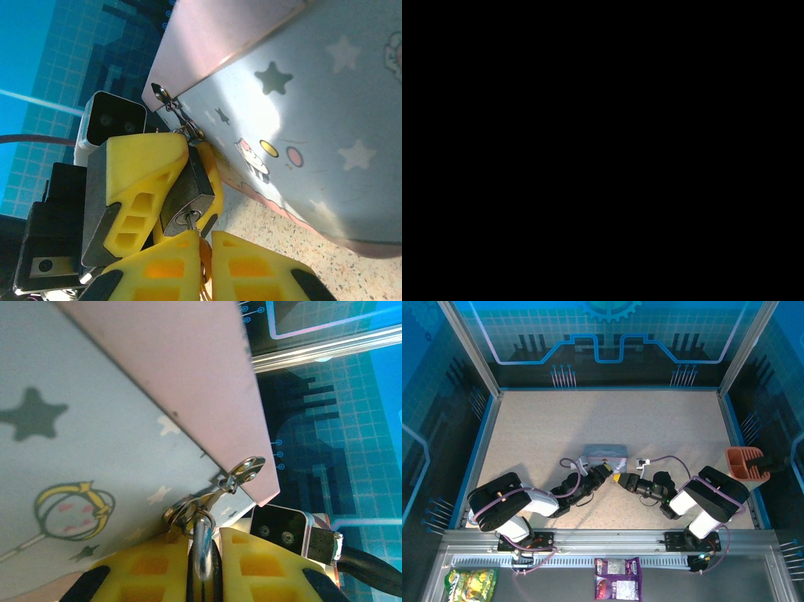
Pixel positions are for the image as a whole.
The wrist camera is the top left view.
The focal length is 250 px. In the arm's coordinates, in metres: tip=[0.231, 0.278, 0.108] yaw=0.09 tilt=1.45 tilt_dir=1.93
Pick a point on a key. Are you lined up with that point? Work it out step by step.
Key: at (190, 222)
Spot straight below the gripper: (391, 281)
Error right in the image ≈ -0.007 m
Error up in the image ≈ 0.013 m
Image right, in the arm's axes = (cos(yaw), sin(yaw)) = (cos(0.09), sin(0.09)) = (0.996, 0.090)
Image up, in the arm's axes = (-sin(yaw), cos(yaw)) = (-0.090, 0.996)
Move = error right × image right + error up × image up = -0.007 × (0.996, 0.090) + 0.013 × (-0.090, 0.996) = (-0.008, 0.012) m
Target = tip + move = (0.231, 0.278) + (-0.008, 0.012) = (0.223, 0.290) m
Distance to move = √((-0.008)² + 0.012²) = 0.014 m
Lined up (within 0.02 m)? 0.014 < 0.02, so yes
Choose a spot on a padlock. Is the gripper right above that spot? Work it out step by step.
Padlock: at (188, 184)
Spot straight below the gripper: (391, 281)
Error right in the image ≈ 0.008 m (measured in the arm's xy plane; from this camera angle, the point appears left of the landing spot)
Error up in the image ≈ 0.019 m
Image right, in the arm's axes = (cos(yaw), sin(yaw)) = (cos(0.09), sin(0.09)) = (0.996, 0.090)
Image up, in the arm's axes = (-sin(yaw), cos(yaw)) = (-0.090, 0.996)
Move = error right × image right + error up × image up = 0.008 × (0.996, 0.090) + 0.019 × (-0.090, 0.996) = (0.006, 0.020) m
Target = tip + move = (0.231, 0.278) + (0.006, 0.020) = (0.237, 0.298) m
Distance to move = √(0.006² + 0.020²) = 0.021 m
Lined up (within 0.02 m)? 0.021 ≥ 0.02, so no
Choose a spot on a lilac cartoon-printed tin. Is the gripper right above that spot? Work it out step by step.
Lilac cartoon-printed tin: at (301, 113)
Spot straight below the gripper: (391, 281)
Error right in the image ≈ 0.062 m (measured in the arm's xy plane; from this camera angle, the point appears left of the landing spot)
Error up in the image ≈ -0.001 m
Image right, in the arm's axes = (cos(yaw), sin(yaw)) = (cos(0.09), sin(0.09)) = (0.996, 0.090)
Image up, in the arm's axes = (-sin(yaw), cos(yaw)) = (-0.090, 0.996)
Move = error right × image right + error up × image up = 0.062 × (0.996, 0.090) + (-0.001) × (-0.090, 0.996) = (0.062, 0.005) m
Target = tip + move = (0.231, 0.278) + (0.062, 0.005) = (0.293, 0.283) m
Distance to move = √(0.062² + 0.005²) = 0.062 m
Lined up (within 0.02 m)? 0.062 ≥ 0.02, so no
